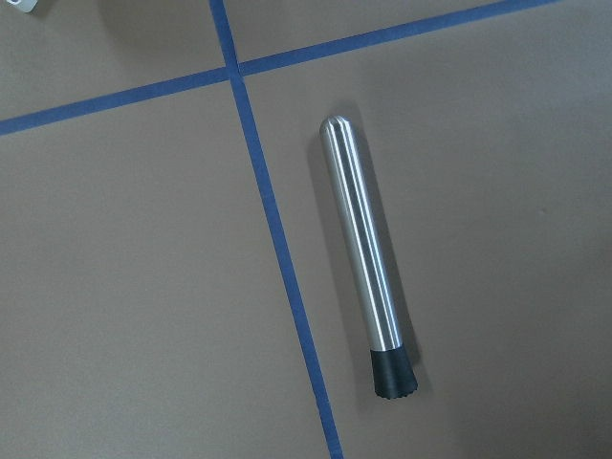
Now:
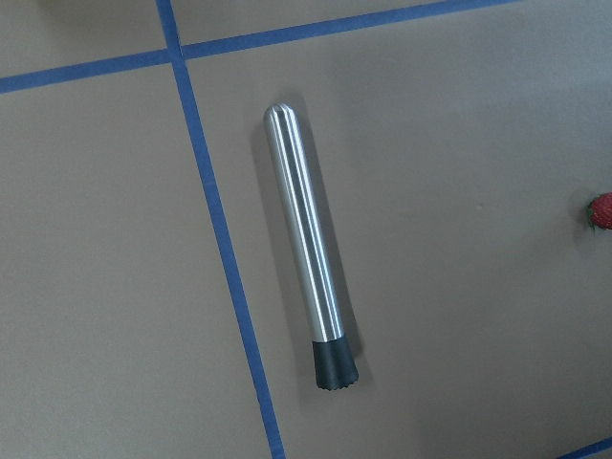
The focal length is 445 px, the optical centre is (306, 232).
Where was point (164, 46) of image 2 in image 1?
[223, 64]
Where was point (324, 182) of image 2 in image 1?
[380, 191]
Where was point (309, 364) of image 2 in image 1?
[367, 372]
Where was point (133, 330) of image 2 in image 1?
[198, 337]
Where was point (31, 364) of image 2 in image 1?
[106, 369]
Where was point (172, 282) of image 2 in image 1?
[234, 292]
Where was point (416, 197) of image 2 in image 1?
[475, 204]
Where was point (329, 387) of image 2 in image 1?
[388, 396]
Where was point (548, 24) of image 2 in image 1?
out of view
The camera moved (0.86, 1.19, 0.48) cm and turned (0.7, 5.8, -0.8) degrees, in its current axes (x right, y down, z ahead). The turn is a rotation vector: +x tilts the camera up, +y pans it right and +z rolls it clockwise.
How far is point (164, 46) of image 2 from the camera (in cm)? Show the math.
Match in image 1: (223, 64)
Lens distortion: small
Corrected for the turn = (223, 64) rotated by (-0.7, -5.8, 0.8) degrees = (178, 65)
Parallax in y = 65 − 46 = 19 px
Pixels from centre = 65 − 232 = -167 px
Depth = (focal length × move down − pixels from centre × move ahead) ÷ parallax = (445 × 1.19 − (-167) × 0.48) ÷ 19 = (529.55 − (-80.16)) ÷ 19 = 609.71 ÷ 19 = 32.1 cm
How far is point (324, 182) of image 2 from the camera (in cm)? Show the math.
Match in image 1: (380, 191)
Lens distortion: small
Corrected for the turn = (380, 191) rotated by (-0.7, -5.8, 0.8) degrees = (335, 198)
Parallax in y = 198 − 182 = 16 px
Pixels from centre = 198 − 232 = -34 px
Depth = (focal length × move down − pixels from centre × move ahead) ÷ parallax = (445 × 1.19 − (-34) × 0.48) ÷ 16 = (529.55 − (-16.32)) ÷ 16 = 545.87 ÷ 16 = 34.1 cm
